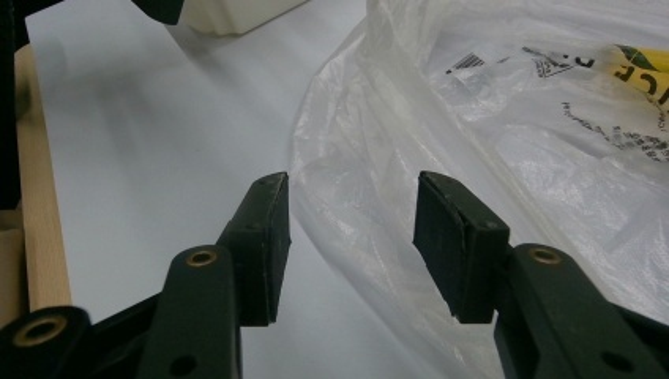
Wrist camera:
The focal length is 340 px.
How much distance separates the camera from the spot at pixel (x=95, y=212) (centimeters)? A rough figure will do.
Approximately 23 cm.
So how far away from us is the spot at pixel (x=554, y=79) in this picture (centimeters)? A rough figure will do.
Approximately 21 cm.
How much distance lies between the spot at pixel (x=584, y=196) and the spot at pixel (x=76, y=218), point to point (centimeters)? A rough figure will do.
Approximately 31 cm.
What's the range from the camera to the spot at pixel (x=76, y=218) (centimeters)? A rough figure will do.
Approximately 23 cm.
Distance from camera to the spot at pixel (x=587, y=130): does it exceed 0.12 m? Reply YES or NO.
YES.
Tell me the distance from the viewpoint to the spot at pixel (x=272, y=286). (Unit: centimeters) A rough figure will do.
Approximately 8 cm.
